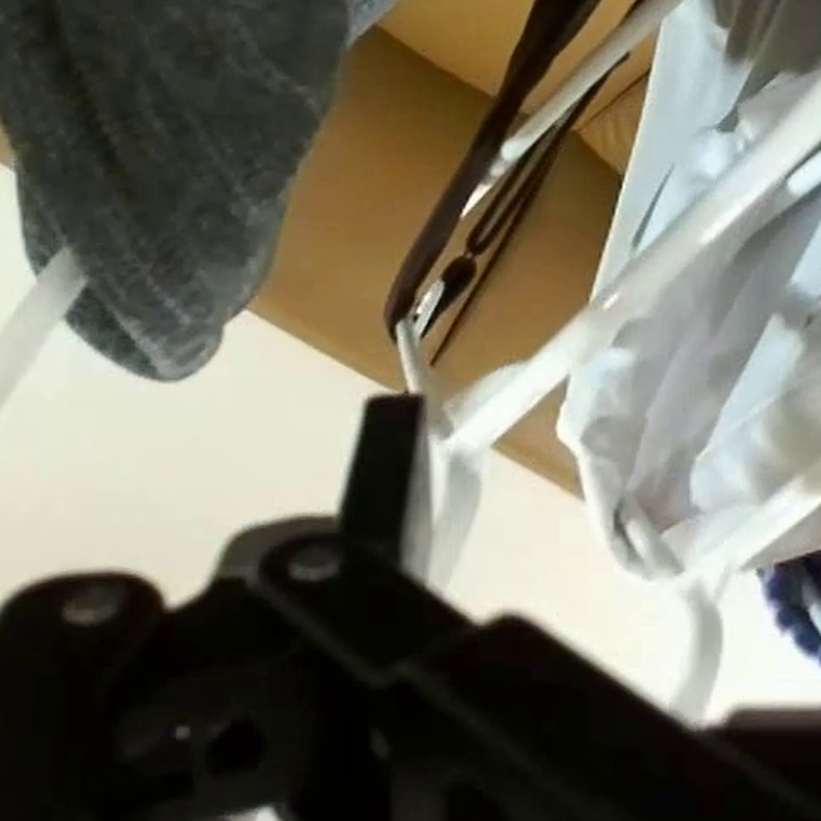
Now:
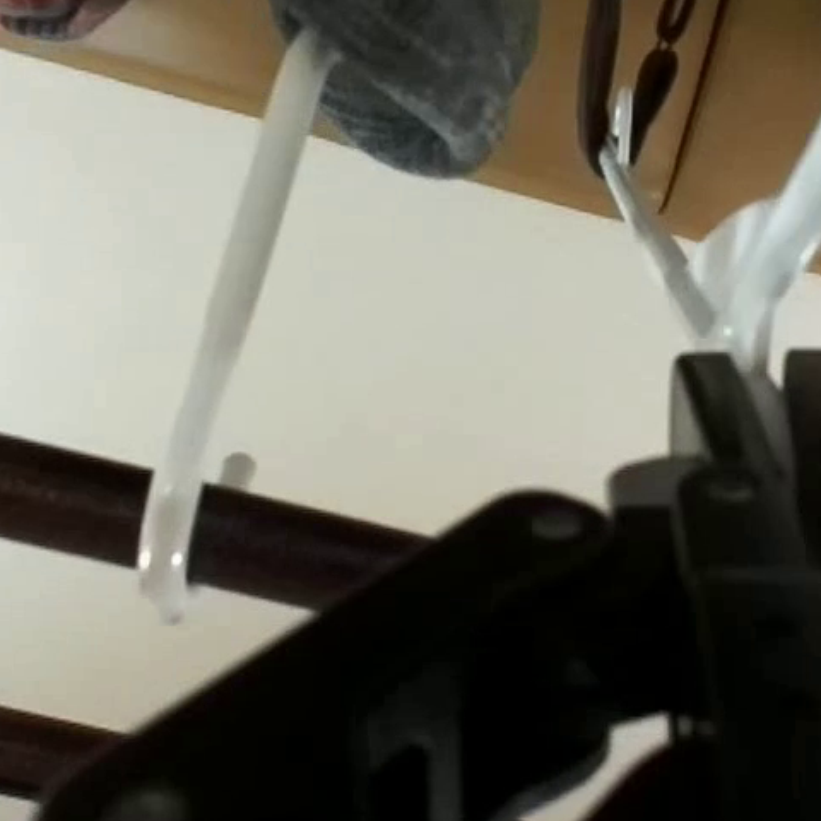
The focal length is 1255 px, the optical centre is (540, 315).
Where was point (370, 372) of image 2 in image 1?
[75, 474]
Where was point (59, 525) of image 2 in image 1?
out of view
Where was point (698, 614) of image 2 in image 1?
on the gripper
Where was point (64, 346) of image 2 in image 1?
out of view
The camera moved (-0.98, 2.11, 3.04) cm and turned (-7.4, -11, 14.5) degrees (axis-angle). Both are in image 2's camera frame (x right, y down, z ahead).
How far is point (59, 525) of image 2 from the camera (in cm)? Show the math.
Same point in image 1: out of view, so can't triangulate
Estimated depth ~ 20.2 cm
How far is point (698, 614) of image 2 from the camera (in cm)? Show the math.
Same point in image 1: it moves with the camera, so can't triangulate
Estimated depth ~ 10.1 cm
